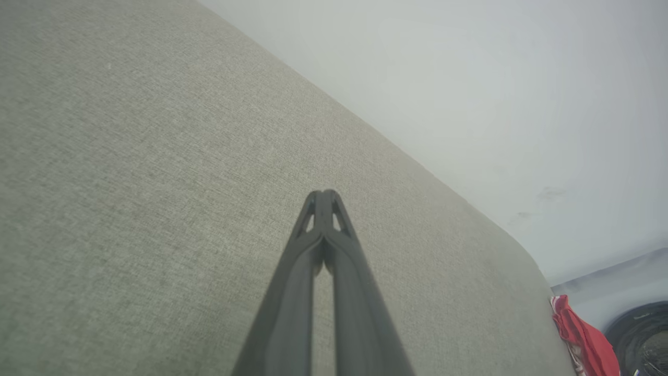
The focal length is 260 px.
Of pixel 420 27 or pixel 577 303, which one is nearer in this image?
pixel 420 27

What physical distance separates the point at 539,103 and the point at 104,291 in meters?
0.791

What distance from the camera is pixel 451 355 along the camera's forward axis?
24.0 centimetres

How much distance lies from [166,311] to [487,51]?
672 millimetres

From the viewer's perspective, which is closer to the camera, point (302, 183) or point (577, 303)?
point (302, 183)

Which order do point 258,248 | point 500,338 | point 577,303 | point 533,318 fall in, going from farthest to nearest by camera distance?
point 577,303, point 533,318, point 500,338, point 258,248

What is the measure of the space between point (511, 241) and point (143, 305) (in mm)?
630

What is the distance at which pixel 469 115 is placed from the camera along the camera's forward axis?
62.1 cm

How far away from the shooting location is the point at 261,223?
200mm

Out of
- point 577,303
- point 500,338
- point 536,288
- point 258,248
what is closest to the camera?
point 258,248

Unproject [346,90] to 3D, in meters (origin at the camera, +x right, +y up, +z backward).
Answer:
(0.034, 0.212, -0.619)

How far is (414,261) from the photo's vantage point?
11.28 inches

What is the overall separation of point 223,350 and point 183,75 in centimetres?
23.9

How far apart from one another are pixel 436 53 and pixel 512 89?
20.0 cm

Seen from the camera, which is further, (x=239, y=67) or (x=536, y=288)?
(x=536, y=288)

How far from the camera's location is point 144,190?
163 millimetres

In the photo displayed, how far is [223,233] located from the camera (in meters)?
0.178

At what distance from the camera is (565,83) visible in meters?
0.549

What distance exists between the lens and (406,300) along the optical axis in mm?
244

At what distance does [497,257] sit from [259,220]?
42.9 cm

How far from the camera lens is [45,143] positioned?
14.4 cm

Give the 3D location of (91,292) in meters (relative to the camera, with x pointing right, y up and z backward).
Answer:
(-0.121, -0.058, -0.123)

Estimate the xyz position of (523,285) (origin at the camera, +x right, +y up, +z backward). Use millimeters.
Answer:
(338, -190, -438)
